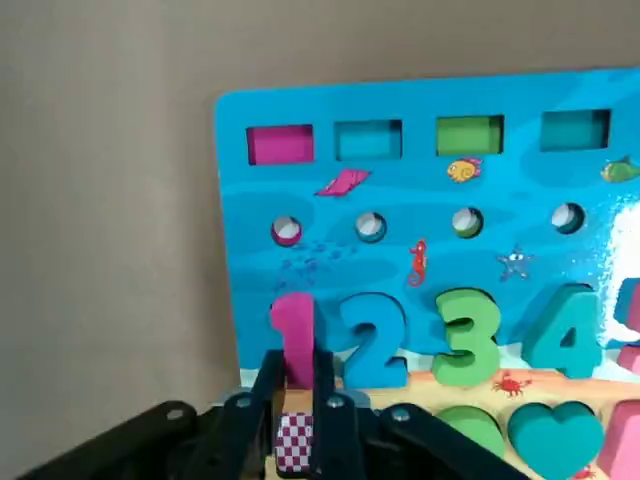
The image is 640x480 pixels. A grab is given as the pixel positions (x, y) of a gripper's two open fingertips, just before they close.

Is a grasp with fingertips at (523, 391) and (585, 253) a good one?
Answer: Yes

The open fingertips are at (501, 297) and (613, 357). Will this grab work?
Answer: No

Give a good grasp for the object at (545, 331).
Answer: [[551, 388], [562, 269]]

